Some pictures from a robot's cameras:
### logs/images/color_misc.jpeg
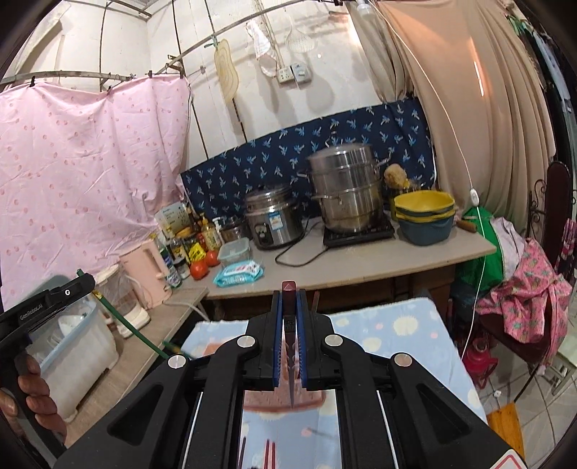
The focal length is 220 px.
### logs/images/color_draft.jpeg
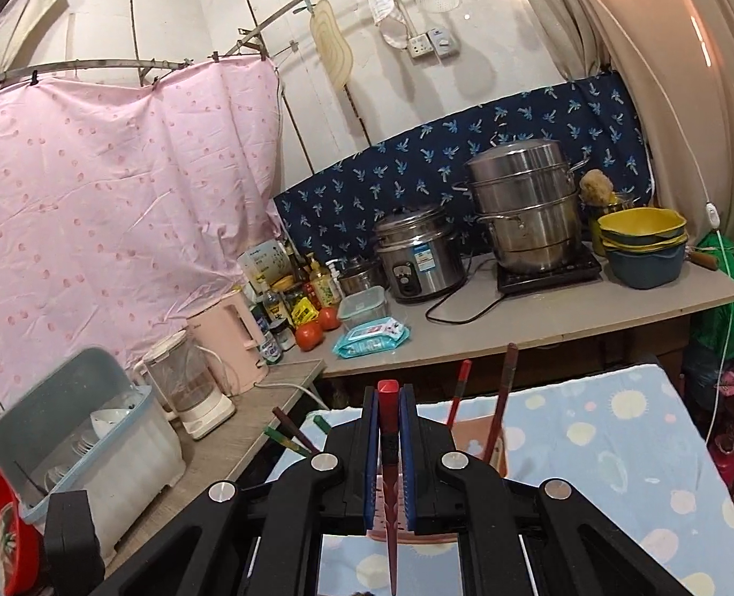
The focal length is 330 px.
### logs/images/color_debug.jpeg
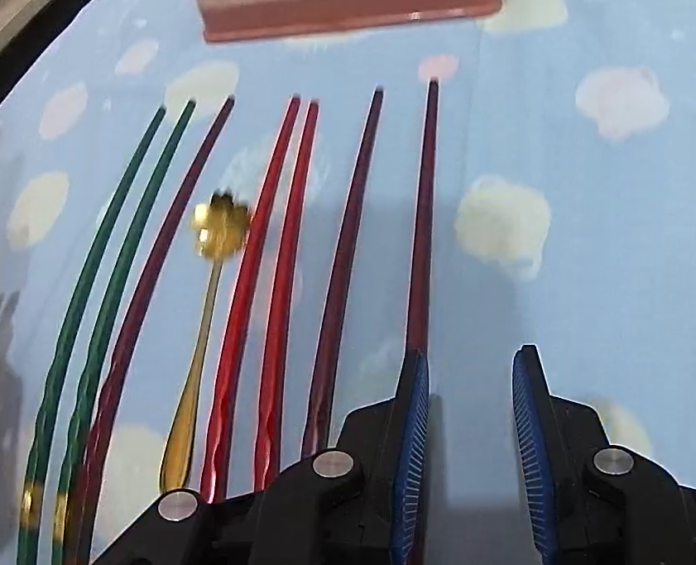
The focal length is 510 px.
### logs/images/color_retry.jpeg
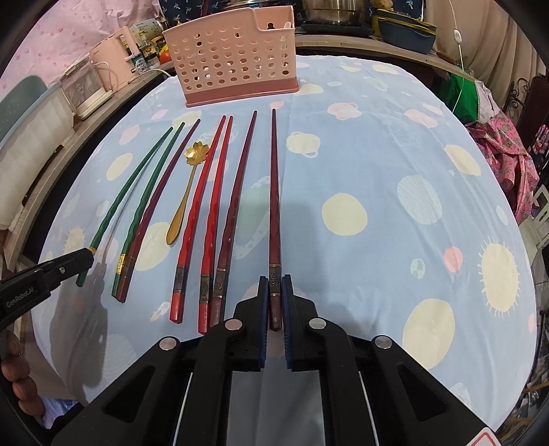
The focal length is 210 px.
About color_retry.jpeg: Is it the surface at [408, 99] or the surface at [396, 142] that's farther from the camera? surface at [408, 99]
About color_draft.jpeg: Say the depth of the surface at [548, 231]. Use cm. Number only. 70.4
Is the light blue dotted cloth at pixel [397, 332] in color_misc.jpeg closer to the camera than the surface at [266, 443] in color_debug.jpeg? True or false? False.
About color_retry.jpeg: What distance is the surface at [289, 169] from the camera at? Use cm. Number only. 17.7
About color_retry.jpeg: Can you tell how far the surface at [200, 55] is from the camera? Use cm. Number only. 20.9
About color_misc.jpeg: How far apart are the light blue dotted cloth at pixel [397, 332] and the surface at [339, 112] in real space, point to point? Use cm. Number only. 99.4
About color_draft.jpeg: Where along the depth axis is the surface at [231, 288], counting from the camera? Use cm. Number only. 112.9
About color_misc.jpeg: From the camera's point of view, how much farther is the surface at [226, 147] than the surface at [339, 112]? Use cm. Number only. 28.9
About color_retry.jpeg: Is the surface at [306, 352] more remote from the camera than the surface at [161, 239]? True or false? False.
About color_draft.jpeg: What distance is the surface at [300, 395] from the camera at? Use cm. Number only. 71.7
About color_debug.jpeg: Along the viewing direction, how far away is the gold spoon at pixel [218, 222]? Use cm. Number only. 19.8
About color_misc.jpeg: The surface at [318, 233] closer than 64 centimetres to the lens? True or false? False.
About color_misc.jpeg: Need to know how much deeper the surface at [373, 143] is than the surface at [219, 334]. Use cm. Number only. 41.5
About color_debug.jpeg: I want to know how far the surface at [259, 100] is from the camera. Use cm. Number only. 24.5
